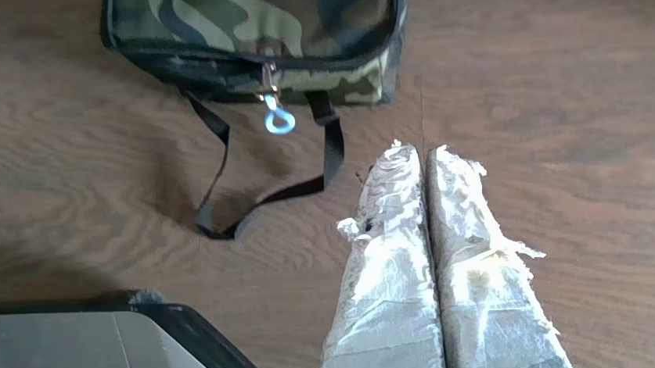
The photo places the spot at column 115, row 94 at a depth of 75.9cm.
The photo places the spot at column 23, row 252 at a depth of 74.4cm.
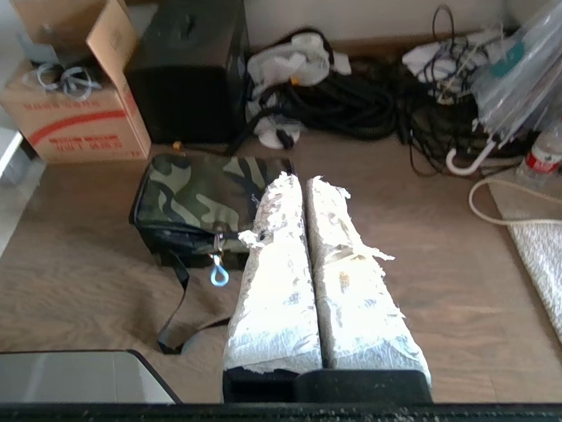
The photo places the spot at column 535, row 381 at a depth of 68.4cm.
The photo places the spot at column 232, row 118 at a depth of 102.7cm.
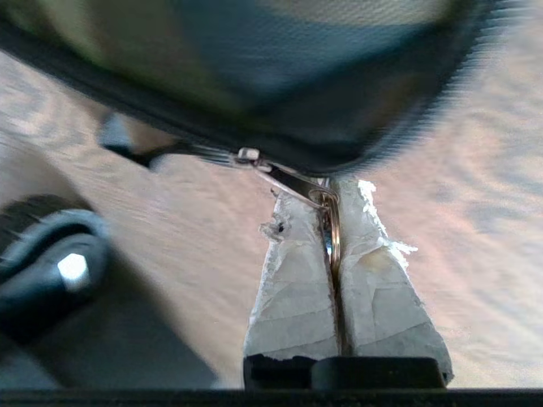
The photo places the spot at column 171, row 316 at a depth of 52.3cm.
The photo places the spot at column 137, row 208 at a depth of 43.3cm.
